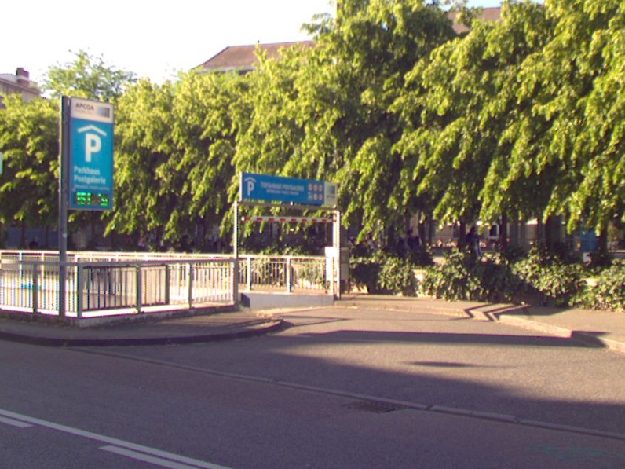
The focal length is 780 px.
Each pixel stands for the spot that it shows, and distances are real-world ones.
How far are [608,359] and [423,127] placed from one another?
9.60 meters

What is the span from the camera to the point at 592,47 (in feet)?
45.7

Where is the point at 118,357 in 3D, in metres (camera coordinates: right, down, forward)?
(-2.74, 1.69, 10.93)

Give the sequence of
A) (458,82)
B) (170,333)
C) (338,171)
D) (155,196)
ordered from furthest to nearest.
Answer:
1. (155,196)
2. (338,171)
3. (458,82)
4. (170,333)

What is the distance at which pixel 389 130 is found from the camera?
19637 mm

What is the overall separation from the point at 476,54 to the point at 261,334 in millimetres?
8376

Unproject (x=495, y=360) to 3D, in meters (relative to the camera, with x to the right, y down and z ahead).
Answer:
(2.39, 1.61, 10.46)

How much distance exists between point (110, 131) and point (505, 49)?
27.7 ft

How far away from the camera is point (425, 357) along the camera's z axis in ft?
35.3

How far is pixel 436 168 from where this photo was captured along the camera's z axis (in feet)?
57.3

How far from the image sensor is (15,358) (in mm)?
10483

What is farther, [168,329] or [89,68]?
[89,68]

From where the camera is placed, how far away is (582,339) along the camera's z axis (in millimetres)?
12386

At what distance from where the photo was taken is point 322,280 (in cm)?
2281

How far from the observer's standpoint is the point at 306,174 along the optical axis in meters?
21.7

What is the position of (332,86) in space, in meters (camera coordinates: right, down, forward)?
(0.50, -3.70, 20.15)

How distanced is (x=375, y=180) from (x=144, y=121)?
12.3m

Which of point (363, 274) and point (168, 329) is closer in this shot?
point (168, 329)

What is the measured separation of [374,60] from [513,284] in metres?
6.61

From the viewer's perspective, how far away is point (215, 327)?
13316 millimetres

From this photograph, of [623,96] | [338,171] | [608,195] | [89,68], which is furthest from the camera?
[89,68]

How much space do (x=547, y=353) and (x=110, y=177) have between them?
832 centimetres

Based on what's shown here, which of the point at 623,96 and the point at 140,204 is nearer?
the point at 623,96
